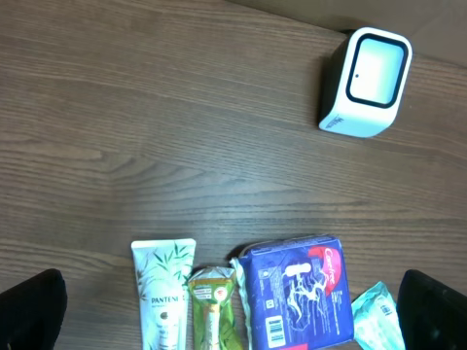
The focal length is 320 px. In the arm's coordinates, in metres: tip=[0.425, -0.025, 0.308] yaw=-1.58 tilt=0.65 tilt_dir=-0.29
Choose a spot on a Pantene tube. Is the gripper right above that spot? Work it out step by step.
Pantene tube: at (162, 257)
Going straight down, the gripper lands at: (173, 241)
Offset right in the image ≈ -0.013 m
Offset up in the image ≈ -0.018 m
Image right, in the arm's axes = (cos(yaw), sin(yaw)) = (cos(-1.58), sin(-1.58)) = (-0.009, -1.000)
Image up, in the arm's axes = (-sin(yaw), cos(yaw)) = (1.000, -0.009)
Move = offset right × image right + offset up × image up = -0.013 × (-0.009, -1.000) + (-0.018) × (1.000, -0.009) = (-0.018, 0.013) m
Goal = tip + move = (0.425, -0.025) + (-0.018, 0.013) = (0.407, -0.012) m
Distance to move = √((-0.018)² + 0.013²) = 0.022 m
Lined up (within 0.02 m)? 0.022 ≥ 0.02, so no
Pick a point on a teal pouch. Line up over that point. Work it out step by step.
Teal pouch: at (377, 325)
Going straight down, the gripper lands at: (173, 241)
Offset right in the image ≈ 0.268 m
Offset up in the image ≈ -0.108 m
Image right, in the arm's axes = (cos(yaw), sin(yaw)) = (cos(-1.58), sin(-1.58)) = (-0.009, -1.000)
Image up, in the arm's axes = (-sin(yaw), cos(yaw)) = (1.000, -0.009)
Move = offset right × image right + offset up × image up = 0.268 × (-0.009, -1.000) + (-0.108) × (1.000, -0.009) = (-0.110, -0.267) m
Goal = tip + move = (0.425, -0.025) + (-0.110, -0.267) = (0.315, -0.292) m
Distance to move = √((-0.110)² + (-0.267)²) = 0.289 m
Lined up to begin with (within 0.02 m)? 0.289 ≥ 0.02, so no
